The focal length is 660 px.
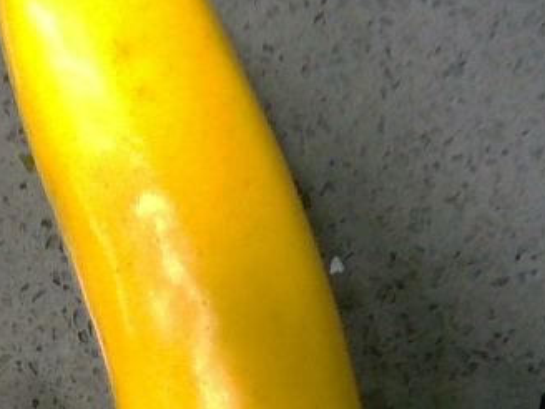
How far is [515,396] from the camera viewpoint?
13.5 cm

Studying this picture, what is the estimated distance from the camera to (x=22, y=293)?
11.7cm

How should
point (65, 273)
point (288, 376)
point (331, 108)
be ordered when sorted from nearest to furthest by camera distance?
point (288, 376) → point (65, 273) → point (331, 108)

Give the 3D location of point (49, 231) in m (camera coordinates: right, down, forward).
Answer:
(-0.042, 0.005, 0.121)

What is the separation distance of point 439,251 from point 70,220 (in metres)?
0.079

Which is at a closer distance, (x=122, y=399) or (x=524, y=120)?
(x=122, y=399)

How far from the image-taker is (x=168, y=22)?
0.100 m

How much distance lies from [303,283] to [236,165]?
1.9 centimetres

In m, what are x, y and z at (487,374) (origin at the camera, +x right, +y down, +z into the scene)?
(0.043, 0.034, 0.135)

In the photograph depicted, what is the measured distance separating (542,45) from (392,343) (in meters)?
0.079

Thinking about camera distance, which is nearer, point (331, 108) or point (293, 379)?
point (293, 379)

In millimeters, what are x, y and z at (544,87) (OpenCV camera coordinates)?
(60, -26, 158)

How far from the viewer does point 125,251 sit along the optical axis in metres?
0.090

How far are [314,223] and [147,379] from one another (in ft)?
0.191

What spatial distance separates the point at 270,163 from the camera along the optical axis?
0.326ft

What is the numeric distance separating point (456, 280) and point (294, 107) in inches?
1.91

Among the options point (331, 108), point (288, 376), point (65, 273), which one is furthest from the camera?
point (331, 108)

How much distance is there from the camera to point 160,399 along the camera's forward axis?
86 millimetres

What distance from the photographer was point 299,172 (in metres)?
0.137

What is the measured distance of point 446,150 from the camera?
14.7 centimetres

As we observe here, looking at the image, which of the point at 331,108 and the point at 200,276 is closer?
the point at 200,276

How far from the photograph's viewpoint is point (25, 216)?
121mm
